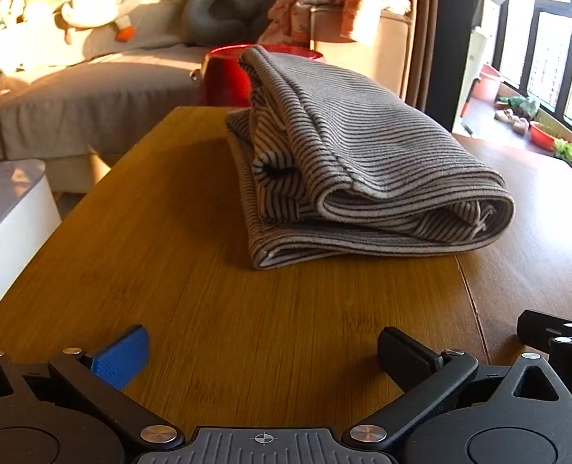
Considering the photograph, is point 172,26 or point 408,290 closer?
point 408,290

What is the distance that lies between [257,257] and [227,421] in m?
0.087

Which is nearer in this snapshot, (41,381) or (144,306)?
(41,381)

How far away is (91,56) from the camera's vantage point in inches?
51.96

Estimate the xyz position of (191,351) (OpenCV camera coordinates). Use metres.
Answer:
(-0.042, 0.053, 0.148)

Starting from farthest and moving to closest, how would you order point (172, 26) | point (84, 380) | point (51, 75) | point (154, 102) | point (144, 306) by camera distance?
1. point (172, 26)
2. point (51, 75)
3. point (154, 102)
4. point (144, 306)
5. point (84, 380)

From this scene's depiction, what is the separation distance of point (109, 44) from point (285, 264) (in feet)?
5.265

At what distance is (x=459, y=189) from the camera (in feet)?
0.603

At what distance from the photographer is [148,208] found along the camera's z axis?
234 millimetres

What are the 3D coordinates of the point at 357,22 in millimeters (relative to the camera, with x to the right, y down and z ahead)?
(164, -464, 675)

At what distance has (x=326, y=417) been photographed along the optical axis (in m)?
0.127

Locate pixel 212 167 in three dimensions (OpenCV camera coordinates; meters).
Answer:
(-0.060, -0.054, 0.285)

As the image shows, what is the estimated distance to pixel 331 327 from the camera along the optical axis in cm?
16.4

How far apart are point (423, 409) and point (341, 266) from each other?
13.3cm

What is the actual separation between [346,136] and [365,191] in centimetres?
6.0

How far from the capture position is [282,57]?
0.863ft

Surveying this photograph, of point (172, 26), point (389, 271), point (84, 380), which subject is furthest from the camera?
point (172, 26)

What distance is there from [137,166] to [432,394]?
284 mm

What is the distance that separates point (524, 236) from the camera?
0.769 feet

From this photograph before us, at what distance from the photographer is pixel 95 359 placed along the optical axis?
94 millimetres

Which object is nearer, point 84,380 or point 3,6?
point 84,380

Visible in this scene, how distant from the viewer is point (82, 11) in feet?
3.800

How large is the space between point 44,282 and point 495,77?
3748 mm
